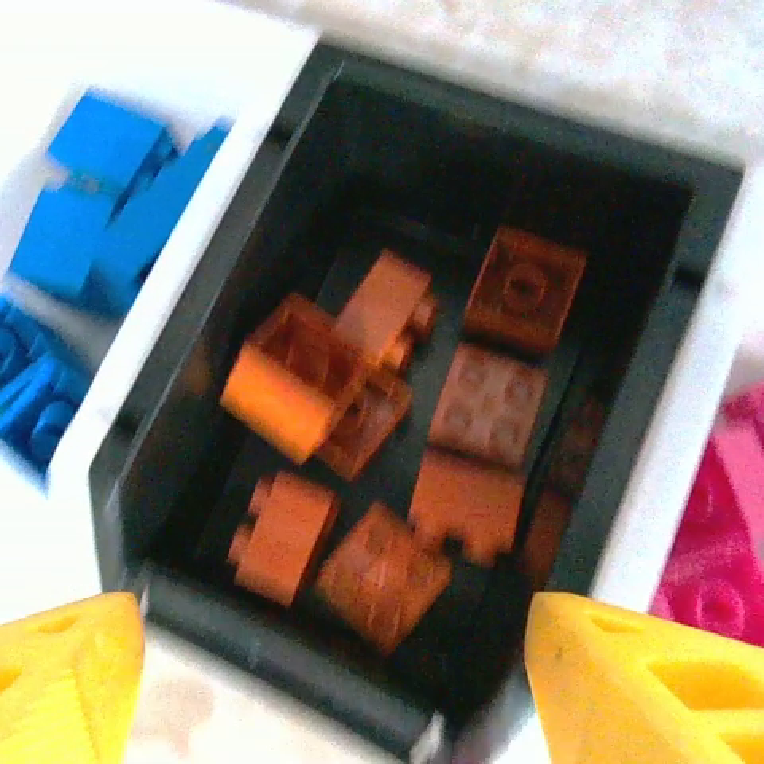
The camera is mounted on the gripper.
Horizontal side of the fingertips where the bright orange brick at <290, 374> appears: left
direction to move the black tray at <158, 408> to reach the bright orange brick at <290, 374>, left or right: right
